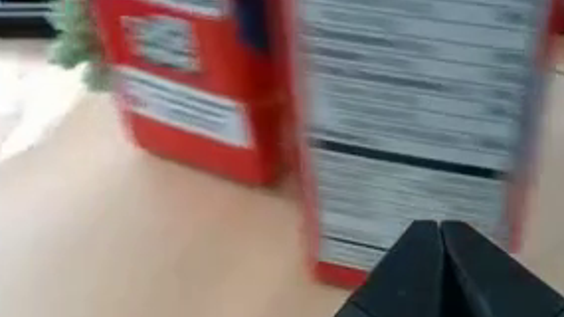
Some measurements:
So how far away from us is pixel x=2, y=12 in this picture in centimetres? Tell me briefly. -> Roughly 54.1 centimeters from the viewpoint.
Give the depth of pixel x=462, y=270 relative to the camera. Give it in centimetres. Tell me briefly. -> Depth: 8.3 centimeters.
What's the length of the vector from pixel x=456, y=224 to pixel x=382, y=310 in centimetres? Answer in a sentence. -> The distance is about 3.4 centimeters.
